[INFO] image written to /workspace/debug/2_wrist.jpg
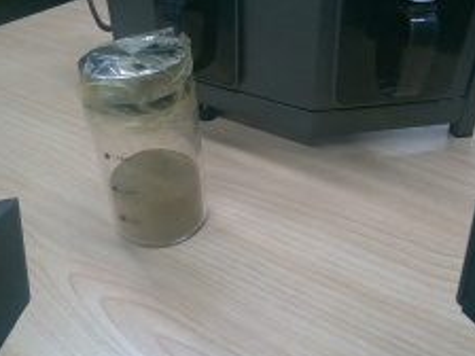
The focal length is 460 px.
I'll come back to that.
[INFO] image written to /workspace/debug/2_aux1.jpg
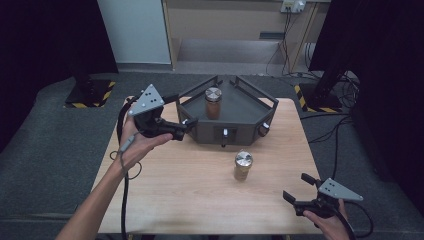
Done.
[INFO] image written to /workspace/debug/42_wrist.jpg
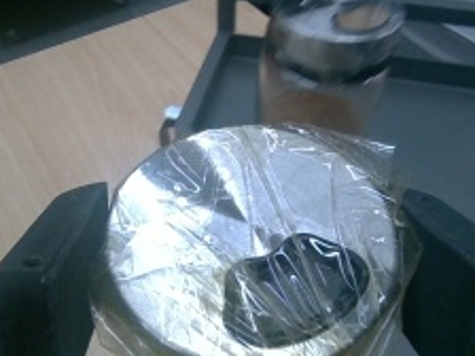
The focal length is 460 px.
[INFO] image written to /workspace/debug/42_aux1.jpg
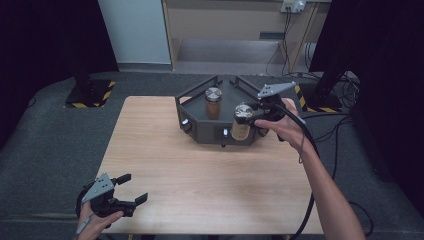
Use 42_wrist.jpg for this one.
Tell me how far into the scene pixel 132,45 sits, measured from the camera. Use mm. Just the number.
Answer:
638
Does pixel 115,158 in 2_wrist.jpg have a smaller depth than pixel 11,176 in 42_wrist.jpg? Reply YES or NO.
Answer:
YES
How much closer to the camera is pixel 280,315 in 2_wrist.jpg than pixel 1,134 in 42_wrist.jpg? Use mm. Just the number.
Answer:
295
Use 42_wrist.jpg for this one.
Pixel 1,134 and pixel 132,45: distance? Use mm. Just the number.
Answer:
223
